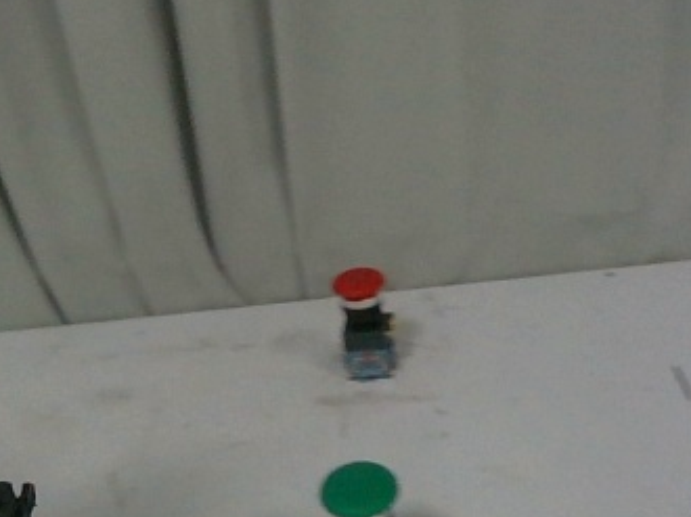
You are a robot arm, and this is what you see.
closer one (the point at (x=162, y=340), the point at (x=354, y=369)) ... point at (x=354, y=369)
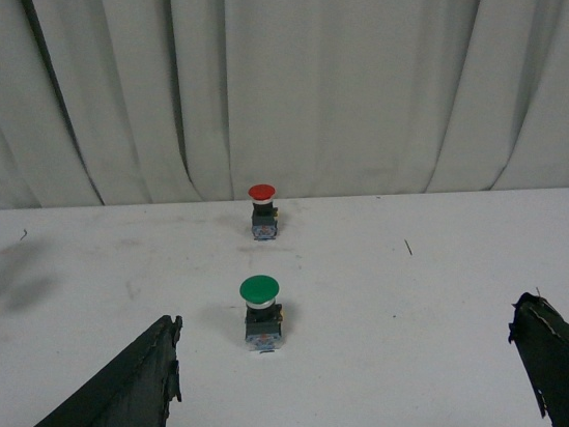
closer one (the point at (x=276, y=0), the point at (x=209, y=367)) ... point at (x=209, y=367)
